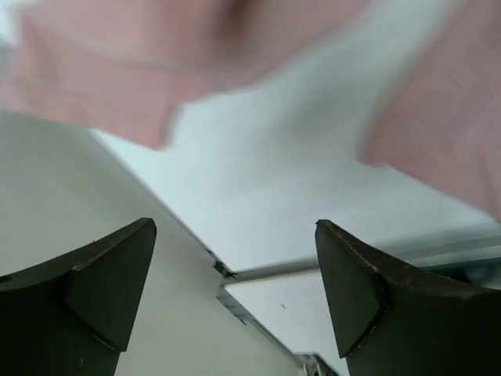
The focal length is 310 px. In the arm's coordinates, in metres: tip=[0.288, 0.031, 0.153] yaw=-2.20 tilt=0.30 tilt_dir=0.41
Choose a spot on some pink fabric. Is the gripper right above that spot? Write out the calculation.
Pink fabric: at (437, 132)
Where the gripper would land: (285, 97)
Error right in the image ≈ 0.122 m
Error up in the image ≈ -0.014 m
Image right, in the arm's axes = (cos(yaw), sin(yaw)) = (cos(-2.20), sin(-2.20)) = (-0.589, -0.808)
Image up, in the arm's axes = (-sin(yaw), cos(yaw)) = (0.808, -0.589)
Move = error right × image right + error up × image up = 0.122 × (-0.589, -0.808) + (-0.014) × (0.808, -0.589) = (-0.083, -0.090) m
Target = tip + move = (0.288, 0.031) + (-0.083, -0.090) = (0.205, -0.059) m
Distance to move = √((-0.083)² + (-0.090)²) = 0.122 m
Lined up (within 0.02 m)? 0.122 ≥ 0.02, so no
